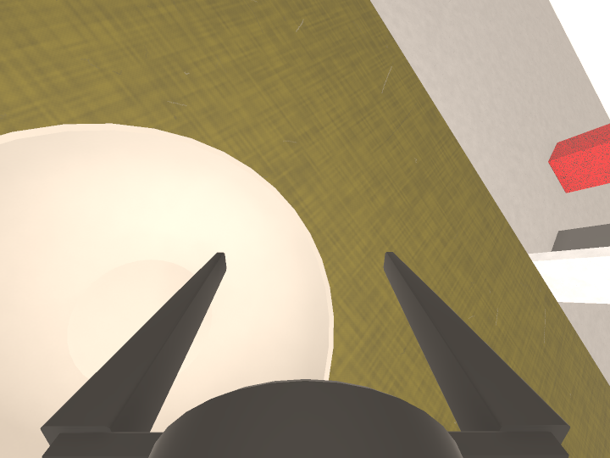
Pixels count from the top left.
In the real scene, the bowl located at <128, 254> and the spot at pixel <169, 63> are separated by 14.1 centimetres, point to point.
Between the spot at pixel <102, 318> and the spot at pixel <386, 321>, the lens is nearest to the spot at pixel <102, 318>.
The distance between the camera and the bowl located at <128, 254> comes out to 16.1 centimetres.
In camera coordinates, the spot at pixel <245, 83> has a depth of 22.5 centimetres.
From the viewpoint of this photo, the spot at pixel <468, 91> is 173.2 centimetres away.
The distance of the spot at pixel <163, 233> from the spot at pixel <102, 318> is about 5.6 centimetres.
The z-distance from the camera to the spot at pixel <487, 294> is 32.4 centimetres.
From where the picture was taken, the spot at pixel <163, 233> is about 16.9 centimetres away.
